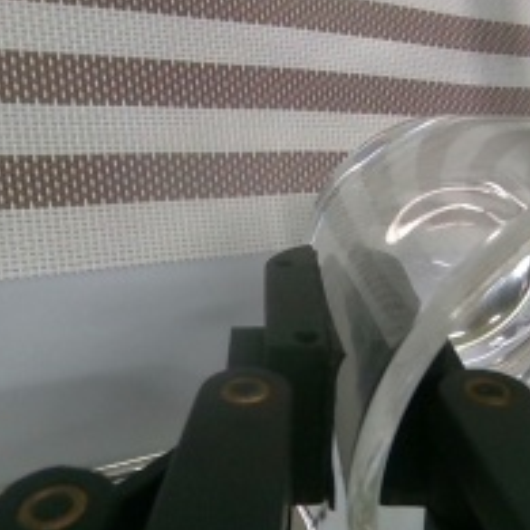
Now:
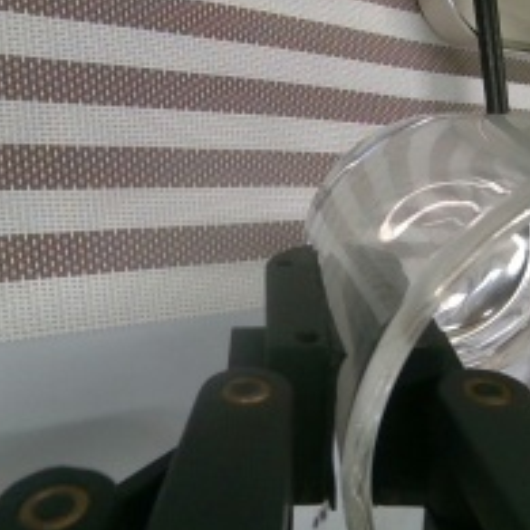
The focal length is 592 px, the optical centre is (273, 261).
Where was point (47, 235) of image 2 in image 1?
[22, 157]
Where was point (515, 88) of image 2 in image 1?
out of view
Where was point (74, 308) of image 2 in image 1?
[57, 245]
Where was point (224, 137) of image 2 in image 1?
[234, 49]
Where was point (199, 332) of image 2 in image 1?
[208, 278]
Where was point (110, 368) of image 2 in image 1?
[101, 317]
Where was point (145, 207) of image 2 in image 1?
[141, 129]
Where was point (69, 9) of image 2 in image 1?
out of view
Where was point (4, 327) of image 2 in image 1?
out of view
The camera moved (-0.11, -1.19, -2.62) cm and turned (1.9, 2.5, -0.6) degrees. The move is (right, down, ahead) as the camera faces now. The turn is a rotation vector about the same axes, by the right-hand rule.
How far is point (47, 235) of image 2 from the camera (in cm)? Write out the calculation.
In image 1: (22, 157)
Lens distortion: small
Corrected for the turn = (22, 157) rotated by (-1.9, -2.5, 0.6) degrees = (-7, 172)
Parallax in y = 172 - 235 = -63 px
Pixels from centre = 172 - 261 = -89 px
Depth = (focal length * move down - pixels from centre * move ahead) / parallax = (592 * (-1.19) - (-89) * (-2.62)) / (-63) = (-704.48 - 233.18) / (-63) = -937.66 / (-63) = 14.9 cm
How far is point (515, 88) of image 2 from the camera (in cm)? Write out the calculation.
In image 1: out of view, so can't triangulate
Depth by eye ~ 25.6 cm
